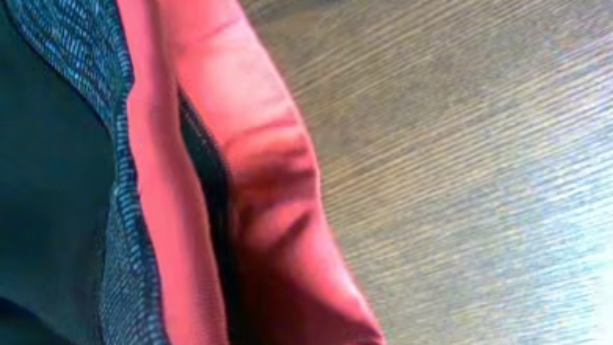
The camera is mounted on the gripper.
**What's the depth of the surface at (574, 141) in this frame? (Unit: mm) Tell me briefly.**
Estimated at 220 mm.

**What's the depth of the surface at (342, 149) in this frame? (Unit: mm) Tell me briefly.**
Estimated at 242 mm.

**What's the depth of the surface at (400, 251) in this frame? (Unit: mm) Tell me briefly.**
Estimated at 242 mm.

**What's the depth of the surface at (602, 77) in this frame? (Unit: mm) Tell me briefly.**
Estimated at 215 mm.

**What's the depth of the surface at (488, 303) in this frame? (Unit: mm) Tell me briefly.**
Estimated at 236 mm.

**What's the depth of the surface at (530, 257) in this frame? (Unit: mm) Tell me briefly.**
Estimated at 229 mm.

